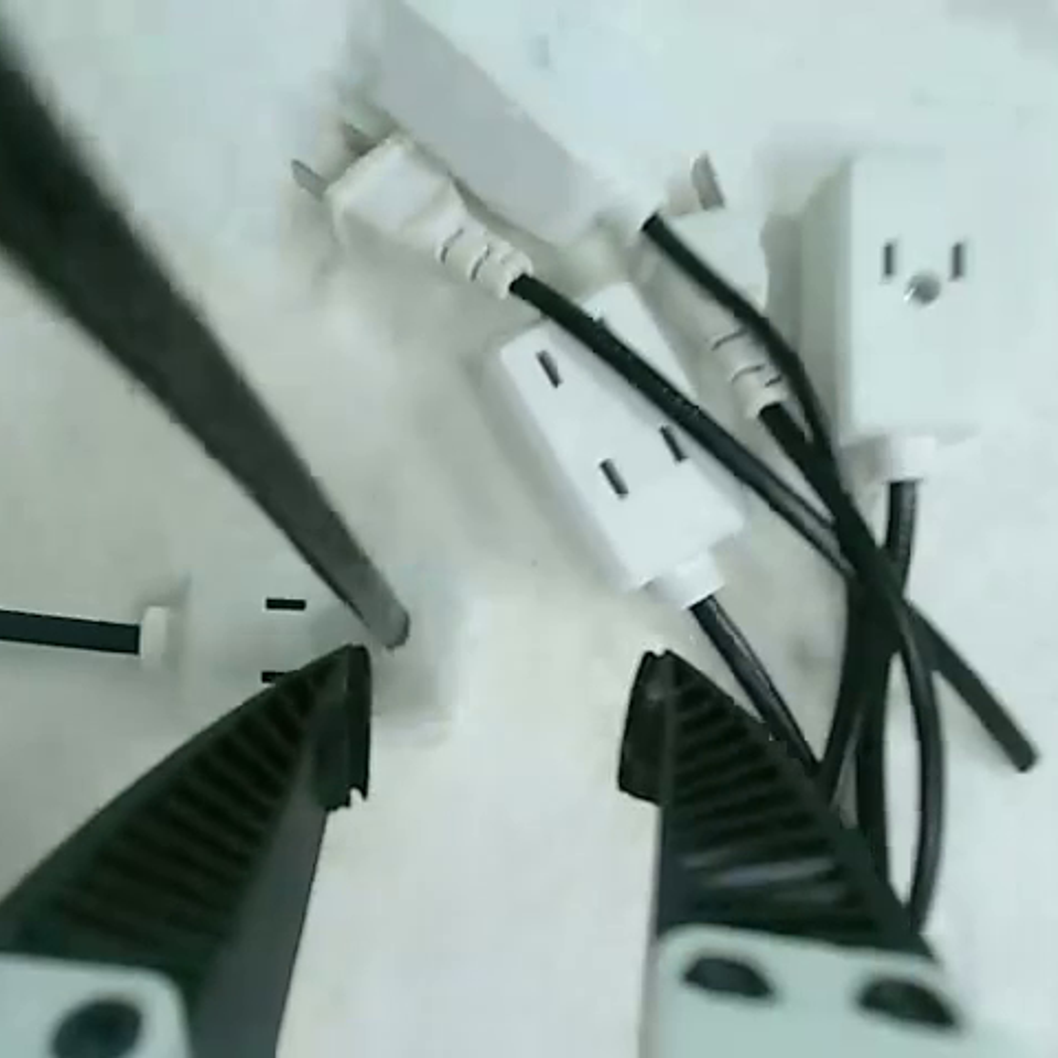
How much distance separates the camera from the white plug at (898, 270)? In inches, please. ~6.8 inches
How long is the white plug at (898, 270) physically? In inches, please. ~2.2 inches
